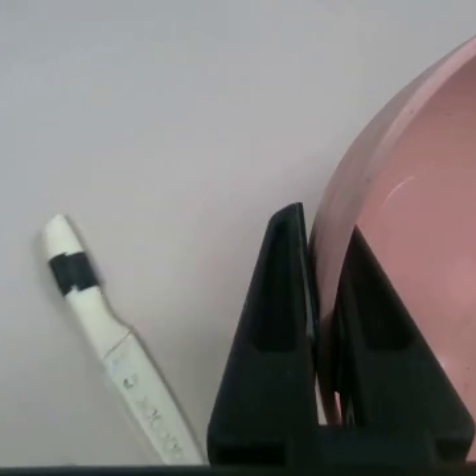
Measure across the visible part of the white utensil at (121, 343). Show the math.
Physical size ≈ 2.5 cm
Opposite edges: (98, 358), (136, 335)
Apparent size = √((136 - 98)² + (358 - 335)²) = 44 px
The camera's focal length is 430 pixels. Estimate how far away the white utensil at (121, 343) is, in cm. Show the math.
Distance = focal length · physical size / apparent size = 430 · 2.5 / 44 = 24.4 cm
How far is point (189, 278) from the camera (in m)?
0.30
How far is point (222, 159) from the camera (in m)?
0.36
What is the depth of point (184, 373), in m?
0.27
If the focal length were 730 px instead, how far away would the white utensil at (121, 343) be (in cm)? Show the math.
Distance = focal length · physical size / apparent size = 730 · 2.5 / 44 = 41.5 cm
